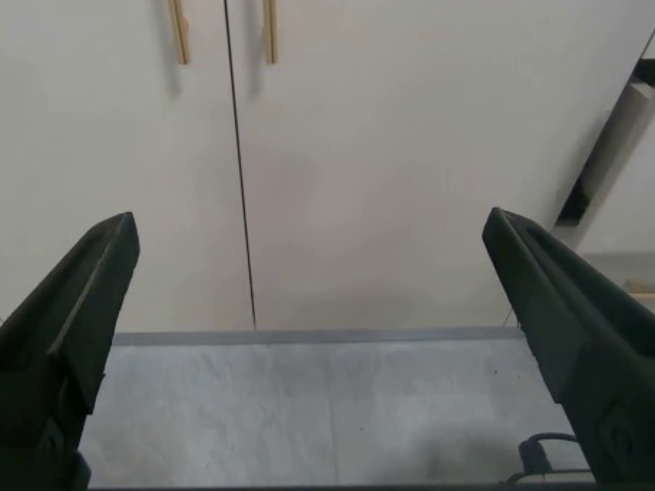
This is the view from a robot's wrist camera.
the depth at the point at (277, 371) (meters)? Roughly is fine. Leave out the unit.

0.80

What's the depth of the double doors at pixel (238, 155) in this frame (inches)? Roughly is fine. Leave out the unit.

20

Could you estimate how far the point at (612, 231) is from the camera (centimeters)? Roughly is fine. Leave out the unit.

66

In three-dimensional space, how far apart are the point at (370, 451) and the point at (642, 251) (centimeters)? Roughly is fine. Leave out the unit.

47

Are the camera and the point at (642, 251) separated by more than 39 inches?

no

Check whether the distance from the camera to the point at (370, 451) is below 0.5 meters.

no

